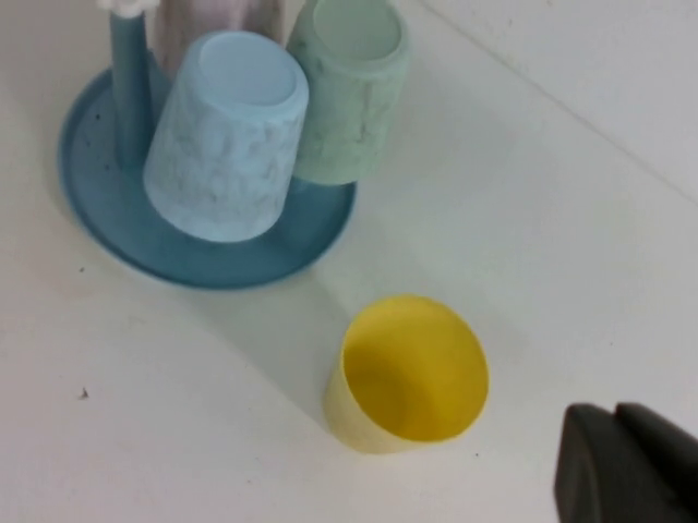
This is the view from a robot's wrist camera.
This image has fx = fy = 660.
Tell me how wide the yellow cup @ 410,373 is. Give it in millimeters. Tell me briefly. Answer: Best guess: 78 millimeters.
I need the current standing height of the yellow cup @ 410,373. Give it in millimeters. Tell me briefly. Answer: I'd say 86 millimeters.
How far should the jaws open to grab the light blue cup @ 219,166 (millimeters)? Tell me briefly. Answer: Around 65 millimeters, I'd say.
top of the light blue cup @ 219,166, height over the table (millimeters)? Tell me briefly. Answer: Its top is 145 millimeters up.
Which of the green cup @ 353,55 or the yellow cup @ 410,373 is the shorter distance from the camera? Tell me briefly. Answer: the green cup
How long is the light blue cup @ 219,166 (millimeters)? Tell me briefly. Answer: Somewhere around 105 millimeters.
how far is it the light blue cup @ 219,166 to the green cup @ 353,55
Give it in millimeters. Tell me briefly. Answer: I get 84 millimeters.
